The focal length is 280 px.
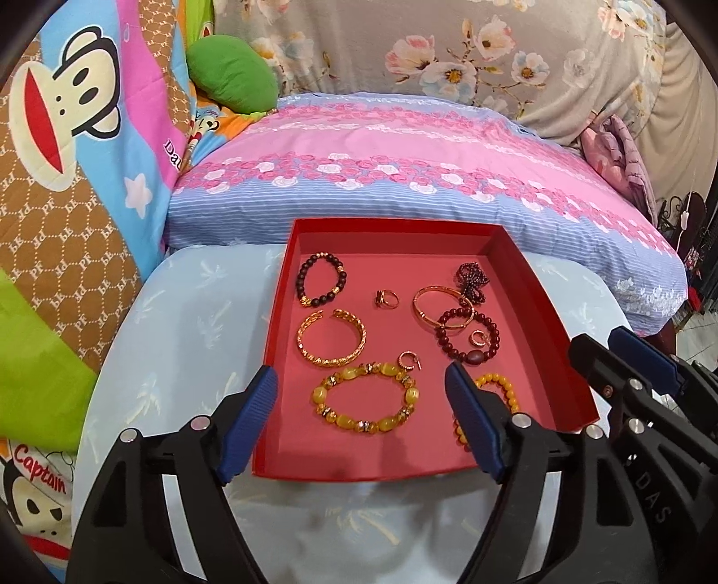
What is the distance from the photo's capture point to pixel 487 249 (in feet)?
1.033

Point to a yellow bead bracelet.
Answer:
(366, 399)

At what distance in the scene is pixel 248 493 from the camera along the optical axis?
0.145 meters

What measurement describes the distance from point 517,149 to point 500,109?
41.6cm

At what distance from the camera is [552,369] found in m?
0.197

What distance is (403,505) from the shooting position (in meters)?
0.146

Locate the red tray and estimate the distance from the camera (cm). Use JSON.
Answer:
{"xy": [269, 342], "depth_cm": 18.1}

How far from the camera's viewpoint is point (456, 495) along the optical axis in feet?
0.487

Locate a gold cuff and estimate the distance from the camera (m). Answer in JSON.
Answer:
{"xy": [331, 338], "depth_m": 0.239}

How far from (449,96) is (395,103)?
266 mm

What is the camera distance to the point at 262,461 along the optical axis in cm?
13.4

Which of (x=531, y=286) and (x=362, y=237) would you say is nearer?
(x=531, y=286)

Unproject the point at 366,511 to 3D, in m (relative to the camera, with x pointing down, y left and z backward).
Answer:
(0.148, -0.005, -0.143)

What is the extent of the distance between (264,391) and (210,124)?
641 mm

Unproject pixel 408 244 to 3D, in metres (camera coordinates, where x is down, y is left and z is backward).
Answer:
(-0.054, -0.055, -0.307)

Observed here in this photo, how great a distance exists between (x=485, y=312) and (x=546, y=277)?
13.1 cm

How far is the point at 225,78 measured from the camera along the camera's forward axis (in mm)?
502

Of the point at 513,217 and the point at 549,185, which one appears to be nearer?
the point at 513,217

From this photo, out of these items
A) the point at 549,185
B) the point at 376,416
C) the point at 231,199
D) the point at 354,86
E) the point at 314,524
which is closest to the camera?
the point at 314,524

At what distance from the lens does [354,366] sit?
222 millimetres
